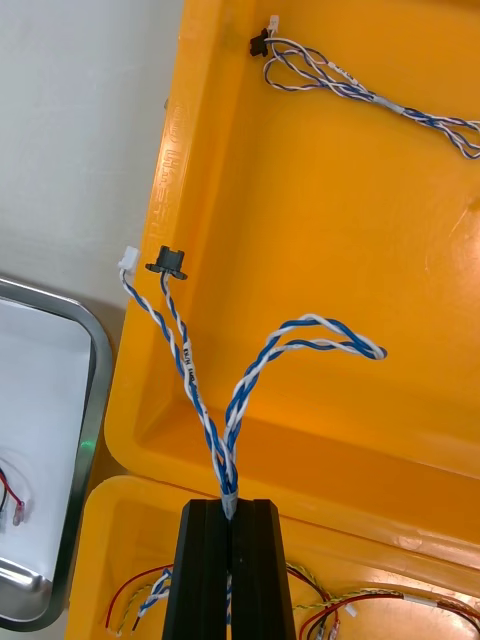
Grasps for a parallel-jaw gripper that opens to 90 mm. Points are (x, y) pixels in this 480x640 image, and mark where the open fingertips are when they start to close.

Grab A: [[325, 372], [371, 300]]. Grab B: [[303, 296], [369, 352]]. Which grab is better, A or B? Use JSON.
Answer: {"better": "A", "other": "slips"}

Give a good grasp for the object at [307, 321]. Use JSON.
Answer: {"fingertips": [[329, 374], [336, 273]]}

